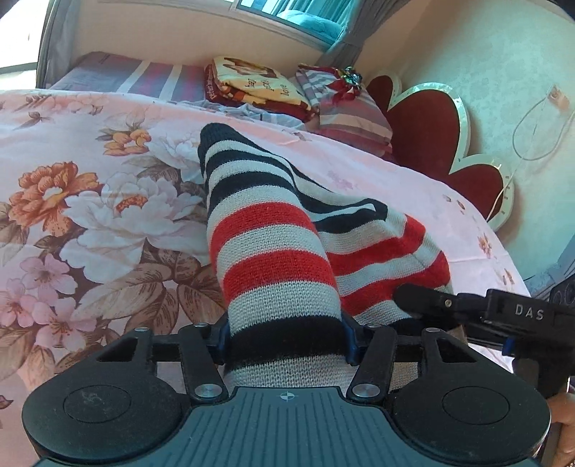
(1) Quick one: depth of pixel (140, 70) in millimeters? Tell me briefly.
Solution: The camera sees pixel (140, 70) at a depth of 1054 millimetres.
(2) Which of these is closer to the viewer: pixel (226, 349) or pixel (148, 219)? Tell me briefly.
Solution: In the comparison between pixel (226, 349) and pixel (148, 219), the closer to the camera is pixel (226, 349).
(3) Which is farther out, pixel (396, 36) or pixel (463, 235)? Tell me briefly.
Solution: Of pixel (396, 36) and pixel (463, 235), the one sitting further away is pixel (396, 36).
